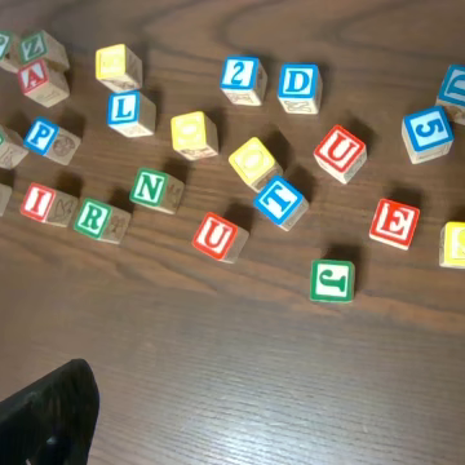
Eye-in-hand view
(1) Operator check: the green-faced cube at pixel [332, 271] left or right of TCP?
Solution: right
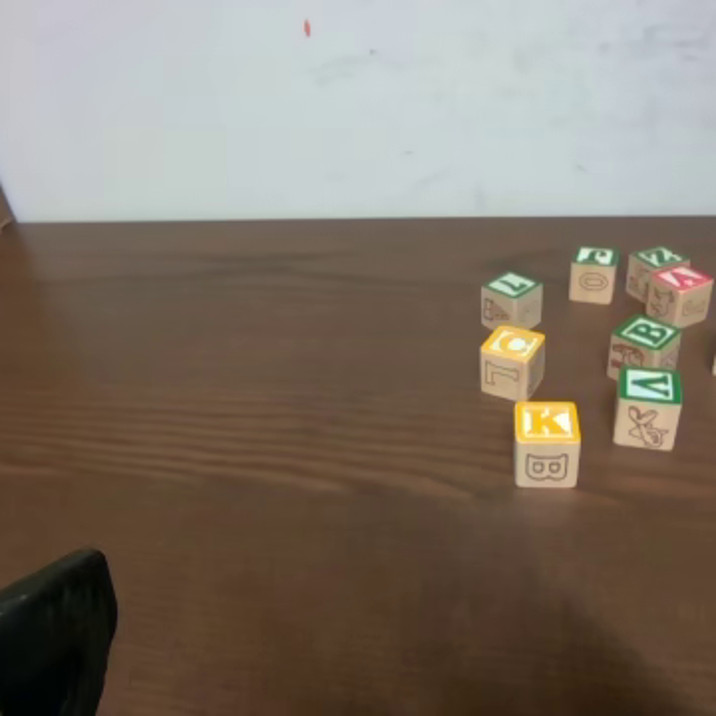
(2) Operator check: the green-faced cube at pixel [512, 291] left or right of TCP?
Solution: right
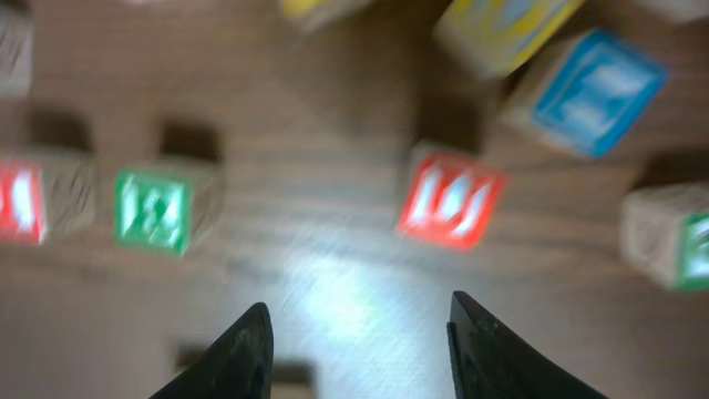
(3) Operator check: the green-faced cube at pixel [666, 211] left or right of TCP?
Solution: right
